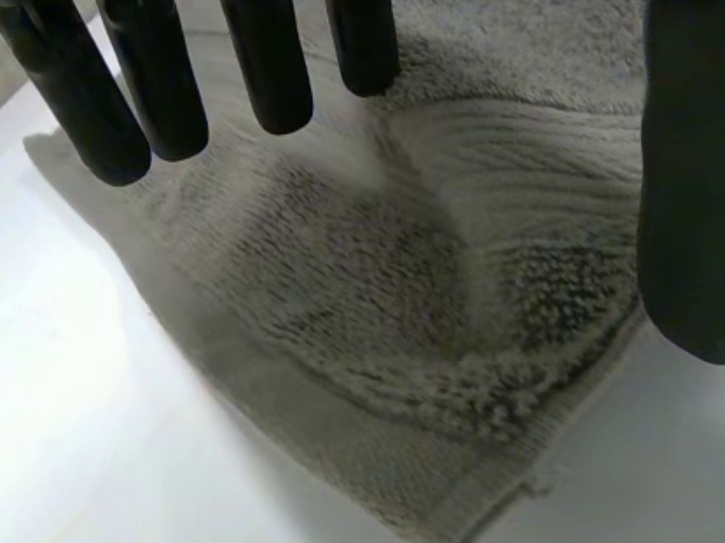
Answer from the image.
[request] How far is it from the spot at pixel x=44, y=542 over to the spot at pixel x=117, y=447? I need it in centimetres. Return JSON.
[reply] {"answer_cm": 3.2}
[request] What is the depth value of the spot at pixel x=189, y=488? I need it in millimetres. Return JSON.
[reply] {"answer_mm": 178}
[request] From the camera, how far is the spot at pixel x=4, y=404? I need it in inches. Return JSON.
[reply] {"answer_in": 9.8}
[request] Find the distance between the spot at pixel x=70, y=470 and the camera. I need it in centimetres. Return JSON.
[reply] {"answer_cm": 20.6}
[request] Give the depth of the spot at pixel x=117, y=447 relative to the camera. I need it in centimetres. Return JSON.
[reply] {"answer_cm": 20.1}
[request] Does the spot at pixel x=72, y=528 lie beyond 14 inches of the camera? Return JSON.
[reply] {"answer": false}
